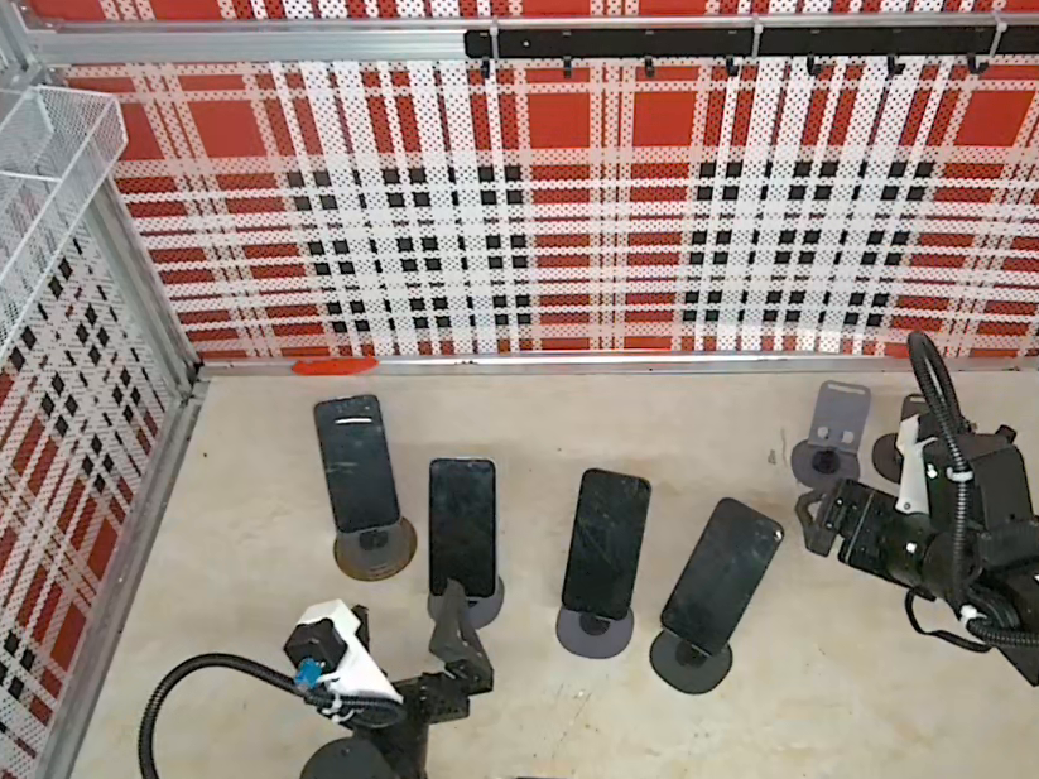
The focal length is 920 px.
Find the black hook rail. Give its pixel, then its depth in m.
(564, 44), 0.896 m
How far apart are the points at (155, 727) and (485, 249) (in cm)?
69.1
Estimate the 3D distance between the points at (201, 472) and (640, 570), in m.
0.578
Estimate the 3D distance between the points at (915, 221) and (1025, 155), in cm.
13.6
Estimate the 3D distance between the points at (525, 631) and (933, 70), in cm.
72.9
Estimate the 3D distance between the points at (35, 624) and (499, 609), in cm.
47.4
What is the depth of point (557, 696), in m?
0.940
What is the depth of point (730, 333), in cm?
126.9
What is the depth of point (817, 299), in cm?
123.3
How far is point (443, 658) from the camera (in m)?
0.690
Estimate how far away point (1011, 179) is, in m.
1.070
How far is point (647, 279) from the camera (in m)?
1.209
